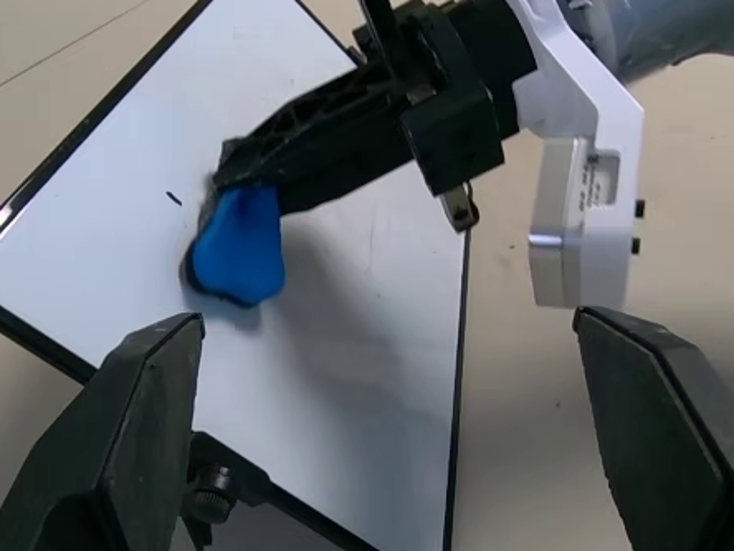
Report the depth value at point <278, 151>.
~23.7 cm.
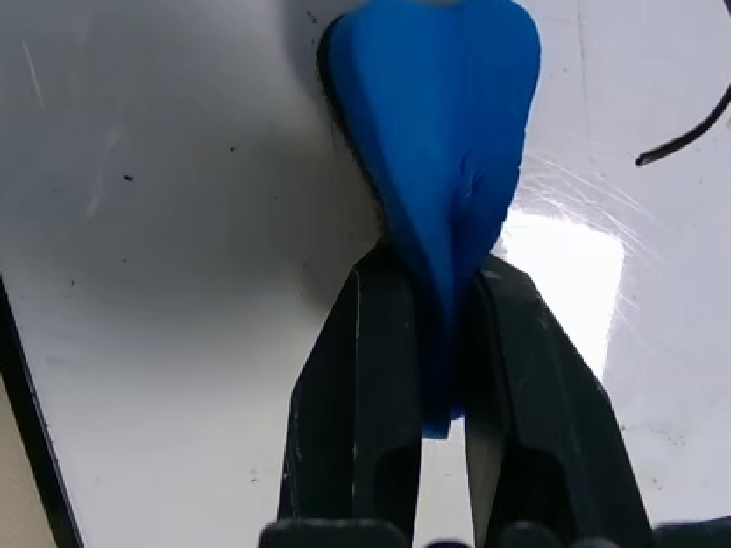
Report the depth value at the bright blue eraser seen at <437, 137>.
~10.7 cm.
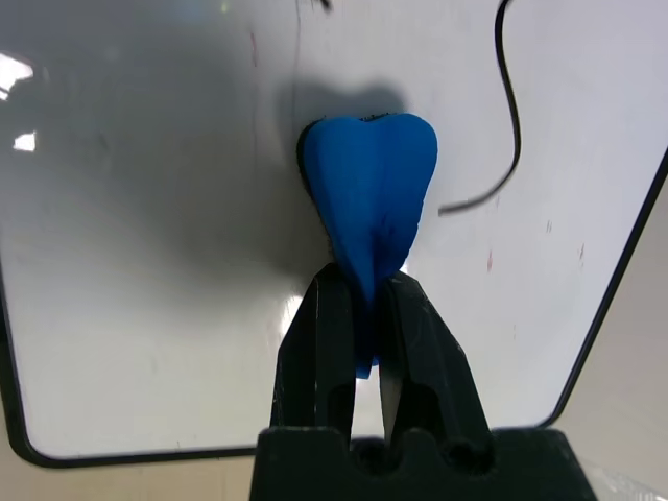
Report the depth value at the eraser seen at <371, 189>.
~10.6 cm.
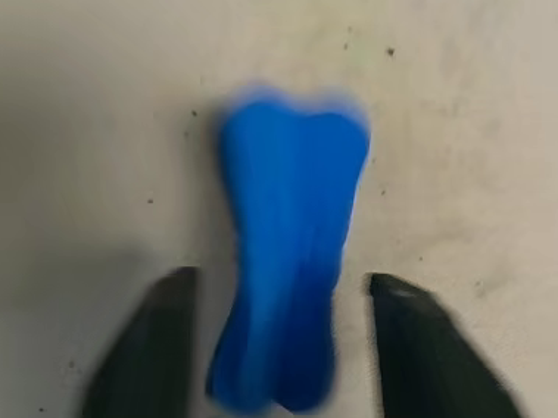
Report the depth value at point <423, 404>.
~9.0 cm.
